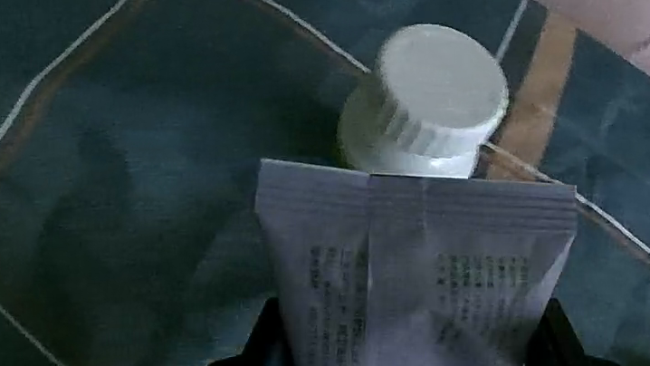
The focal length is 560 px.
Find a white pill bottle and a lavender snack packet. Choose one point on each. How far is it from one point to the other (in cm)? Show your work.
White pill bottle: at (425, 110), depth ≈ 18.8 cm
Lavender snack packet: at (400, 362), depth ≈ 10.2 cm
Offset across the image ≈ 5.8 cm
Depth offset = 18.8 − 10.2 = 8.6 cm
Total distance = √(offset across the image² + depth offset²) = √(5.8² + 8.6²) = 10.4 cm
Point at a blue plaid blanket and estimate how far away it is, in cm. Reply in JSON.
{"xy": [47, 181], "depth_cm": 21.6}
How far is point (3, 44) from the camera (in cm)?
23.1
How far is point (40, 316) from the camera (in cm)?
19.1
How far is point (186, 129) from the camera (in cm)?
25.2
